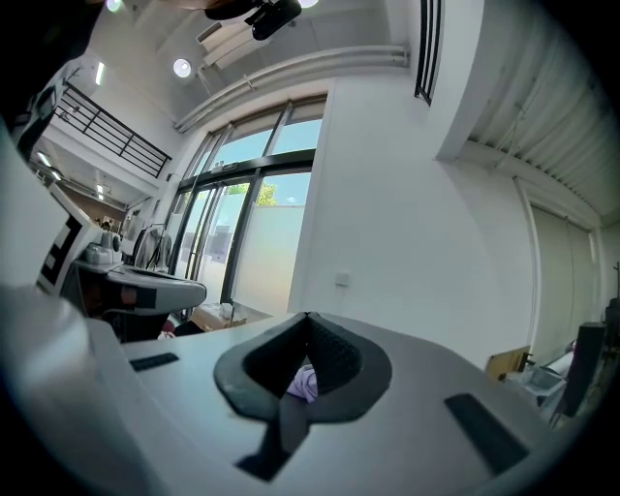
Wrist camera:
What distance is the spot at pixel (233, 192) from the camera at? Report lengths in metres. approximately 2.059 m
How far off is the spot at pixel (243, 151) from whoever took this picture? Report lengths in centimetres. approximately 226.0 cm
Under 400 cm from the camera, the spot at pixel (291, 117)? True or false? true
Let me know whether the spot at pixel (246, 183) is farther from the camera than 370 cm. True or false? false
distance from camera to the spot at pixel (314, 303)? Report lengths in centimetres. approximately 99.9 cm
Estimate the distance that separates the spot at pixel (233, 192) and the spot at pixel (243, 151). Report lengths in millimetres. approximately 889 mm
